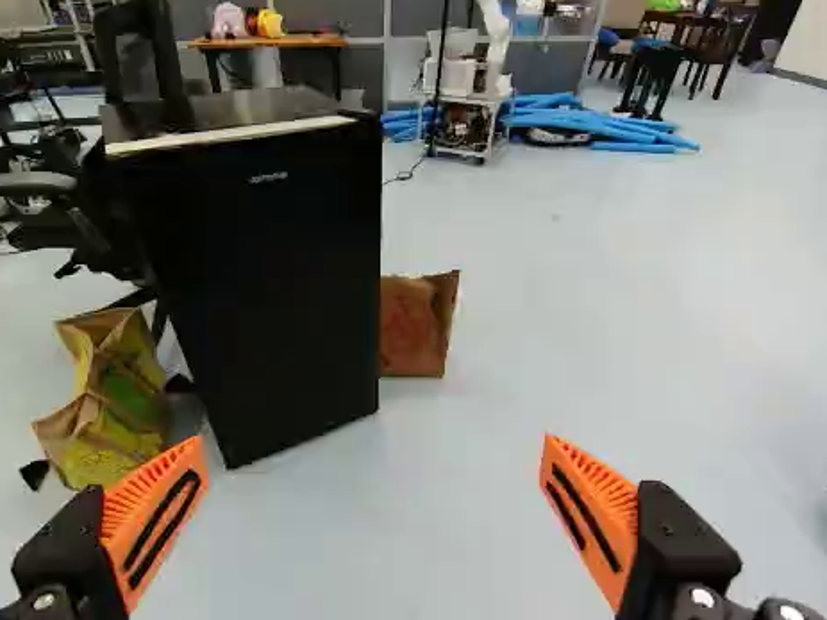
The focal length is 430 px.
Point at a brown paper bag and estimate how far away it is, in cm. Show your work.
Pixel: (417, 308)
Edge pixels: (417, 375), (419, 276)
Span in the image = sqrt((419 - 417)^2 + (375 - 276)^2) = 99 px
Real span ≈ 31.5 cm
Distance from the camera = focal length * real span / span in the image = 430 * 31.5 / 99 = 136.8 cm
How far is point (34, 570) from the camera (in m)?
0.109
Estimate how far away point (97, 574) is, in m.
0.112
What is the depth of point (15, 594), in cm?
90.3
